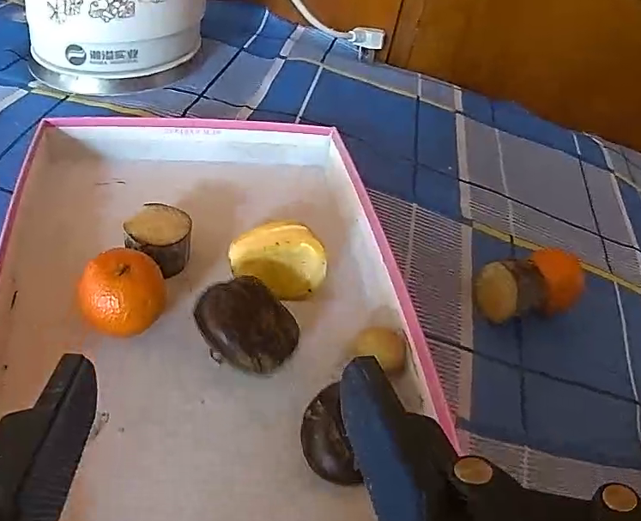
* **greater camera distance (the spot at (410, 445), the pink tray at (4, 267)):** The pink tray at (4, 267)
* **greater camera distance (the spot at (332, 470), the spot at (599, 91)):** The spot at (599, 91)
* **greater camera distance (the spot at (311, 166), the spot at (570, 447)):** The spot at (311, 166)
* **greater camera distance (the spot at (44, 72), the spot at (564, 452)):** The spot at (44, 72)
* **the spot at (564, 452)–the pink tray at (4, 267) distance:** 30.1 cm
